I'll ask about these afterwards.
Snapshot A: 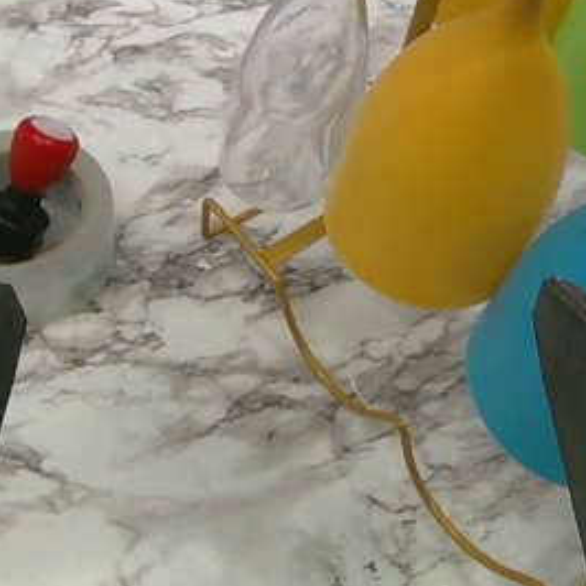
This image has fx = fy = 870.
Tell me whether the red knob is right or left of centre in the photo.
left

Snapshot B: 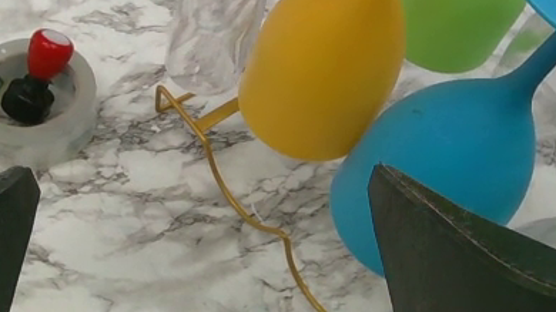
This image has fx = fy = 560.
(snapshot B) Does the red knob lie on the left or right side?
left

